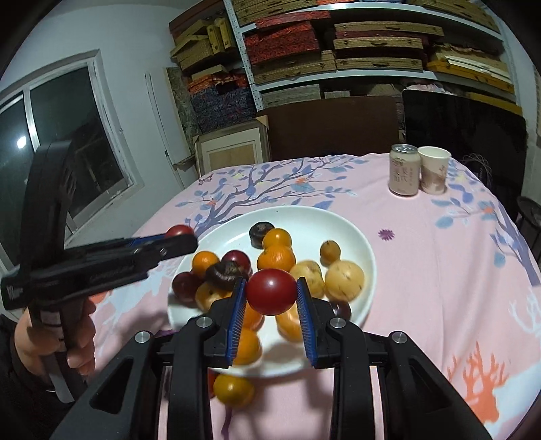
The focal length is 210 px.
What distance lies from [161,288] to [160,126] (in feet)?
4.742

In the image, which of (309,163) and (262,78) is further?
(262,78)

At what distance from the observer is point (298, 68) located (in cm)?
96.8

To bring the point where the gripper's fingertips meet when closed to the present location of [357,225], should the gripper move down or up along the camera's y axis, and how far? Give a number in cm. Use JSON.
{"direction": "up", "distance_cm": 4.4}

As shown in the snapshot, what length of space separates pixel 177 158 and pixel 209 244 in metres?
1.427

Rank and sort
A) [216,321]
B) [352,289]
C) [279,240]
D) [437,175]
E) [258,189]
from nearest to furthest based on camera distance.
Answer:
[216,321] < [352,289] < [279,240] < [437,175] < [258,189]

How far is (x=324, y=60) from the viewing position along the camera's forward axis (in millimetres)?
880

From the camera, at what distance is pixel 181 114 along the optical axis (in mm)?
1377

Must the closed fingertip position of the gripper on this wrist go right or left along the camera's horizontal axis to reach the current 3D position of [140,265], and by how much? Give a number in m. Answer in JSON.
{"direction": "left", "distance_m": 0.079}

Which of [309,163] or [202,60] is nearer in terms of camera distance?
[309,163]

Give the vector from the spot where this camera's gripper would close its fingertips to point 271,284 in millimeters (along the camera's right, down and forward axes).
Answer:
(-2, -6, -15)

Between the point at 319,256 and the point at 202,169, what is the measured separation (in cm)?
151.1

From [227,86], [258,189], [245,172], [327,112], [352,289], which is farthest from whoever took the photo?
[227,86]

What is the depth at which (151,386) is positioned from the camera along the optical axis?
0.148ft

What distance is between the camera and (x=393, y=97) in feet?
2.803

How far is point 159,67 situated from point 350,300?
72.99 inches

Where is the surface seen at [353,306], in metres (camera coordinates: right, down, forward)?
(0.082, 0.075, 0.187)

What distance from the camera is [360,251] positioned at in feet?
0.758

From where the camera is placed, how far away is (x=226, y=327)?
0.076 metres

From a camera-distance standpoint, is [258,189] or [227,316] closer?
[227,316]

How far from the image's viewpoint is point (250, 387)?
0.470 feet

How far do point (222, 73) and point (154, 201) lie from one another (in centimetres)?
118.7

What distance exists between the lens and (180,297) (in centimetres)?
23.0

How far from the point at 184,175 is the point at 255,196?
1.305 meters

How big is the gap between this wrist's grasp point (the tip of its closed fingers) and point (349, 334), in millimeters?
68

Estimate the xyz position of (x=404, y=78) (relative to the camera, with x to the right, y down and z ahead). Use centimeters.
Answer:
(79.0, -91.2, 79.7)

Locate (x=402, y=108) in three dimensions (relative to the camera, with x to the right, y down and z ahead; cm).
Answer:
(74.5, -69.9, 86.2)
